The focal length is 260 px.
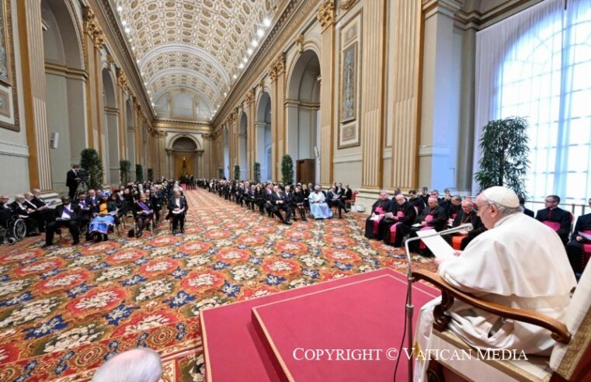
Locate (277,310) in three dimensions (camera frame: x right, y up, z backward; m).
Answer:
(-0.16, -1.08, -2.33)

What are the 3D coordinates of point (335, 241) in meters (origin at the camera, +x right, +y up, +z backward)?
(0.79, -1.00, -5.21)

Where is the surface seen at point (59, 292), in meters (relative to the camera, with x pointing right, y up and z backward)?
(-2.76, -1.18, -3.04)

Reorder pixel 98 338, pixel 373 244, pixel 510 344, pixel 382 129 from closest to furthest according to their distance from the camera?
1. pixel 510 344
2. pixel 98 338
3. pixel 373 244
4. pixel 382 129

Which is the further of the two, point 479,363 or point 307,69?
point 307,69

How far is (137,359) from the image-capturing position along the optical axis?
0.74 metres

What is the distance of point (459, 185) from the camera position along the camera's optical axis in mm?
7527

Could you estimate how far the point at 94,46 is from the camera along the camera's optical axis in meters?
10.4

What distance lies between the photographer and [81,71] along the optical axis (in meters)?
9.21

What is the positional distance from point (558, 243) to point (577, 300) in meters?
0.44

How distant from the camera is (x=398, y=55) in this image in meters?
7.33

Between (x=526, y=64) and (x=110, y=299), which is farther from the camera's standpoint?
(x=526, y=64)

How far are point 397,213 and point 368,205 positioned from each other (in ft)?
9.58

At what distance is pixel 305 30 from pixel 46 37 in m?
9.67

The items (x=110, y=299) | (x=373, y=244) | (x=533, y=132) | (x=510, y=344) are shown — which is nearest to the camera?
(x=510, y=344)

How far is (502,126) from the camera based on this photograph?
5547 mm

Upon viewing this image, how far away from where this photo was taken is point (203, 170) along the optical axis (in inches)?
1403

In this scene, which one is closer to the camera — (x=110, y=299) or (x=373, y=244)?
(x=110, y=299)

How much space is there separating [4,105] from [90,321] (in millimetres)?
5902

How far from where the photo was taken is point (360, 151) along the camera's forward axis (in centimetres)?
902

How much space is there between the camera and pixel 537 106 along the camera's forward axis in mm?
6270

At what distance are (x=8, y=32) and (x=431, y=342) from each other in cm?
894

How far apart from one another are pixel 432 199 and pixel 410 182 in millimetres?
2464
